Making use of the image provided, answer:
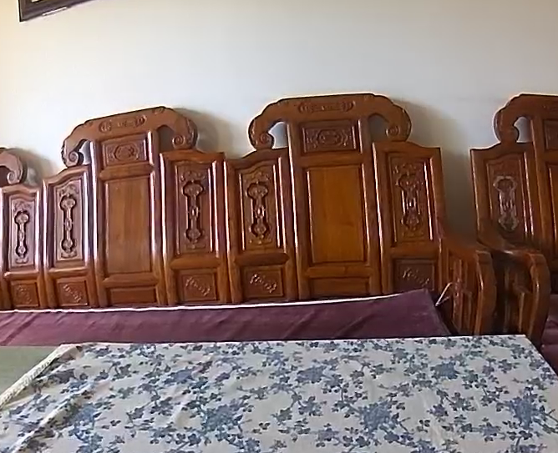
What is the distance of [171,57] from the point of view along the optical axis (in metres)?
1.74

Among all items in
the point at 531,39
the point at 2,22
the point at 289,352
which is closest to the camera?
the point at 289,352

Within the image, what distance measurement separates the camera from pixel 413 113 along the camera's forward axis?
5.406 ft

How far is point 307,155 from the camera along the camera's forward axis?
166.5 centimetres

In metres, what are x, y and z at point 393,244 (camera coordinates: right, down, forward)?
(0.359, 0.051, 1.601)

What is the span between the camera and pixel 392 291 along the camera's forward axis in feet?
5.23

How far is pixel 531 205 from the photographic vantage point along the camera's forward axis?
153.6 centimetres

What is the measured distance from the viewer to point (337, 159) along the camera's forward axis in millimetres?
1648

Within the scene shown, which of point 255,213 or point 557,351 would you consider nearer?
point 557,351

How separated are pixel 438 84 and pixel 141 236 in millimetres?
1131

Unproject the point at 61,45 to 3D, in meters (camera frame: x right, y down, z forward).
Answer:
(-0.807, -0.730, 1.775)

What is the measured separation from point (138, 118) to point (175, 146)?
0.17 metres

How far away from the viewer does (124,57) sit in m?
1.75

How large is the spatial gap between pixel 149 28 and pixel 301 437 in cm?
155.1

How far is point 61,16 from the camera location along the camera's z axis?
5.769ft

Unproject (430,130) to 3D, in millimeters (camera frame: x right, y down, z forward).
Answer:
(501, -330, 1646)

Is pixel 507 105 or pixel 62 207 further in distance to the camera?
pixel 62 207

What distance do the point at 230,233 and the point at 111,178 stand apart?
1.590ft

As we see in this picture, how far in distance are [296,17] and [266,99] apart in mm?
312

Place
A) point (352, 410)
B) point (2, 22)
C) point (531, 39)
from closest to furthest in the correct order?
1. point (352, 410)
2. point (531, 39)
3. point (2, 22)

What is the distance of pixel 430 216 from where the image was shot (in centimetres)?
159.0

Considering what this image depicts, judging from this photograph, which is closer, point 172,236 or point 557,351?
point 557,351

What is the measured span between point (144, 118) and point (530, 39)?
1.36 meters
